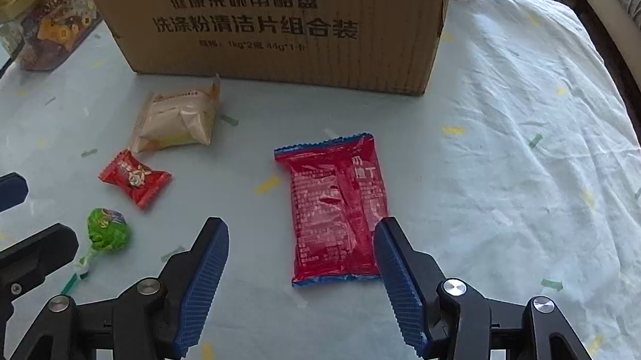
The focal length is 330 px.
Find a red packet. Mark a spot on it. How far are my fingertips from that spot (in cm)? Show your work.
Where the fingertips would meet: pixel (303, 225), depth ≈ 12.9 cm
Red packet: pixel (336, 214), depth ≈ 14.9 cm
Forward = object depth - fingertip depth = 14.9 - 12.9 = 2.0 cm
Right of the fingertips ≈ 1.6 cm
Down from the fingertips ≈ 0.0 cm
Total distance = √(forward² + right² + down²) = √(2.0² + 1.6² + 0.0²) = 2.6 cm
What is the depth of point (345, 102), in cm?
20.8
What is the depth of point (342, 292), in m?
0.140
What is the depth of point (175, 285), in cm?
7.5
